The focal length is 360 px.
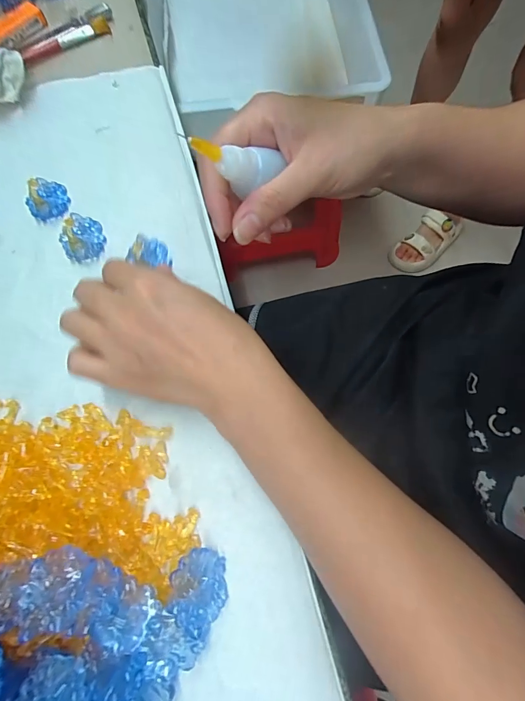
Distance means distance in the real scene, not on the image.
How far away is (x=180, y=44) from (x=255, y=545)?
2.702ft

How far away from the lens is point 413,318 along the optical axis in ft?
1.088

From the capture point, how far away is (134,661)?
0.584 ft

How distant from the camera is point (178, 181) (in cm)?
28.0

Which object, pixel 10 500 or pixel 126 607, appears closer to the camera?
pixel 126 607

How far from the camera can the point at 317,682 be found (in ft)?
0.614

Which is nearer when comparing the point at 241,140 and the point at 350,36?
the point at 241,140

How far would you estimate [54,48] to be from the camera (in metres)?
0.323

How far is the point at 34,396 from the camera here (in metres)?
0.236

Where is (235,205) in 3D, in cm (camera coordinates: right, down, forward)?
(-1.5, -7.9, 19.4)

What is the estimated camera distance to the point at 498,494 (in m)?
0.199

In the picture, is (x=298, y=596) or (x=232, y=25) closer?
(x=298, y=596)

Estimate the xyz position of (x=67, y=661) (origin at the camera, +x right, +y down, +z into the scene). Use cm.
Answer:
(-9.2, 14.7, 16.9)

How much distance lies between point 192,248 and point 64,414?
0.141m

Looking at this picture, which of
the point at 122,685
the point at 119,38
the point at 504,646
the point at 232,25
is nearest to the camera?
the point at 504,646

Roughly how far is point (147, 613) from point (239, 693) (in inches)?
2.53

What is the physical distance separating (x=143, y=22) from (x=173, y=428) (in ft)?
1.263

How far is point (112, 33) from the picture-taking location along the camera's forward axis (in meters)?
0.331

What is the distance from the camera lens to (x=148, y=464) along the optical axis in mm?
214

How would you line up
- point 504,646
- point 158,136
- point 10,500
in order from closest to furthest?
point 504,646, point 10,500, point 158,136

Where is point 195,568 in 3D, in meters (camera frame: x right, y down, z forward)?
(-0.037, 0.119, 0.196)

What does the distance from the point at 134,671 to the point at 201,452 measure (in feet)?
0.357

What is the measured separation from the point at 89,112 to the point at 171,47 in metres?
0.471
